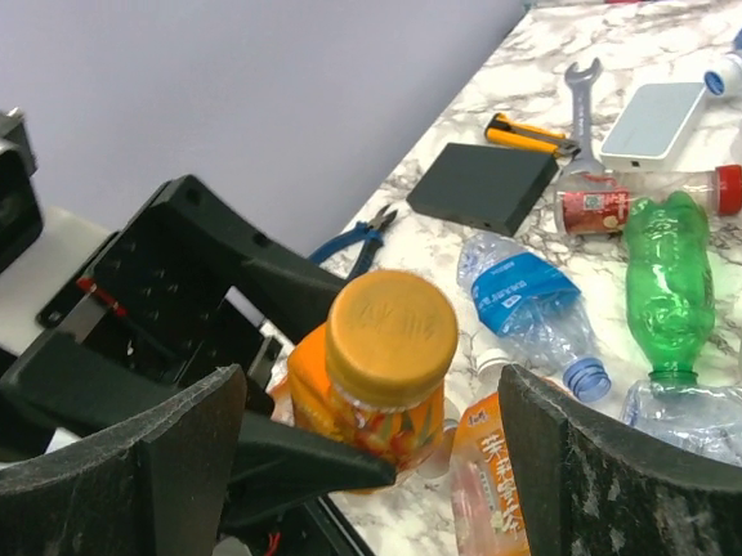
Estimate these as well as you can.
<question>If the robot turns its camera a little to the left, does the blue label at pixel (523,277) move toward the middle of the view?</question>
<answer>no</answer>
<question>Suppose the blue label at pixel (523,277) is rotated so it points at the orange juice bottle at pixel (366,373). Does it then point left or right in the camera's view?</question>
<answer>left</answer>
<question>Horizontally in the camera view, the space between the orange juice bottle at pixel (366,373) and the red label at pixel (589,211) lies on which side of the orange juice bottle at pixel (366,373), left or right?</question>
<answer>right</answer>
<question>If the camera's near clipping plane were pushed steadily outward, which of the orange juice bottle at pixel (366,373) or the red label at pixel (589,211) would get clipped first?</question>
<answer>the orange juice bottle</answer>
